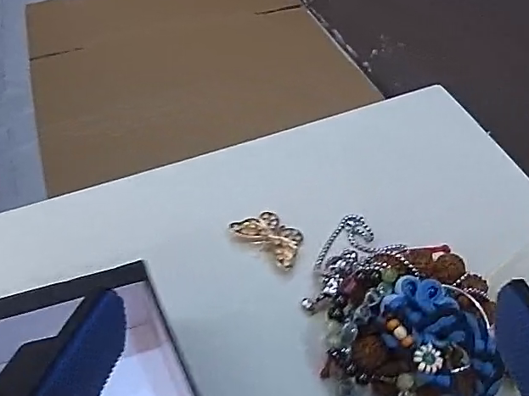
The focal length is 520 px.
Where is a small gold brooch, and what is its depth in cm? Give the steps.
Position in the image: (261, 230)
Opposite edges: (247, 219), (296, 254)
Size in the image = √((296 − 247)² + (254 − 219)²) = 60 px
Real size ≈ 3.4 cm
Depth = focal length × real size ÷ size in the image = 520 × 3.4 ÷ 60 = 29.5 cm
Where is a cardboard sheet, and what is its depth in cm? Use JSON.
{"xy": [148, 76], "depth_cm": 104.8}
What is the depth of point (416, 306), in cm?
23.9
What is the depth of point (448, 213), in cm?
32.2
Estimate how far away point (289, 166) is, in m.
0.332
